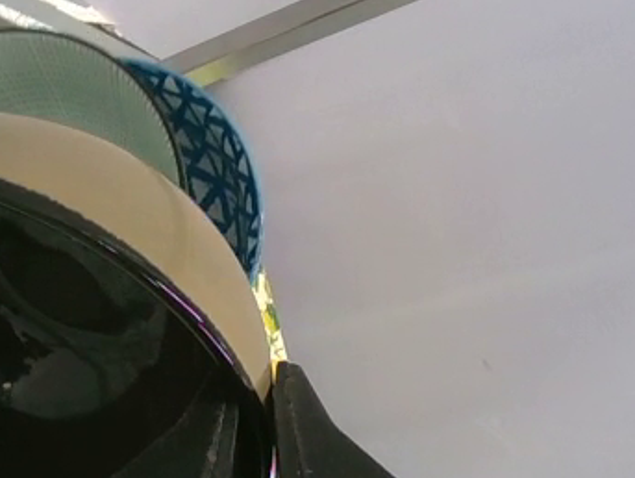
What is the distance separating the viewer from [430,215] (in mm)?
598

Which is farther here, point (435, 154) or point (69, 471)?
point (435, 154)

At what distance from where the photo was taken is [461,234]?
58.9 centimetres

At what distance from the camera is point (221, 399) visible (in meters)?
0.116

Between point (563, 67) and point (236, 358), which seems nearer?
point (236, 358)

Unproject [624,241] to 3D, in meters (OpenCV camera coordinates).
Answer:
(0.225, 0.003, 0.552)

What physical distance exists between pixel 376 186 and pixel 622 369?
0.771 ft

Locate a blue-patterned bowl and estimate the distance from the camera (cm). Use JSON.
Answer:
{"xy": [223, 167], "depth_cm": 25.0}

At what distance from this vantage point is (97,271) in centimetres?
16.4

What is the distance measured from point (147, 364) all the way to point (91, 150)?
68 mm

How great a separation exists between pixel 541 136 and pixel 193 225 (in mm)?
492

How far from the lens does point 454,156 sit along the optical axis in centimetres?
59.4

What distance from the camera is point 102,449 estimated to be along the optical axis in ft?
0.567

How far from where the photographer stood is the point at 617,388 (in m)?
0.548

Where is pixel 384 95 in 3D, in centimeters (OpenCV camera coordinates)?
(5.4, -11.7, 61.5)

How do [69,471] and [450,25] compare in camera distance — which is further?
[450,25]

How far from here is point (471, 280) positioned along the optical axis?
584 millimetres

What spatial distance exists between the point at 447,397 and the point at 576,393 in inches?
3.81

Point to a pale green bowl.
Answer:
[24, 75]
